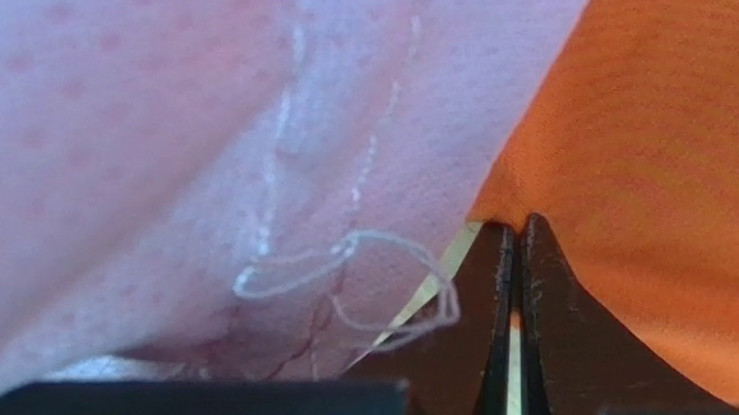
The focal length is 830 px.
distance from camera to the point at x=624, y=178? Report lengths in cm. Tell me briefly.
14.5 centimetres.
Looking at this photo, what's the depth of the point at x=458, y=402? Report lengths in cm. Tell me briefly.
The camera is 7.3 centimetres from the point at x=458, y=402.
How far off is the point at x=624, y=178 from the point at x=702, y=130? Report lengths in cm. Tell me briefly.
~1.6 centimetres
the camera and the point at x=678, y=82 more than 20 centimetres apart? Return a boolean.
False
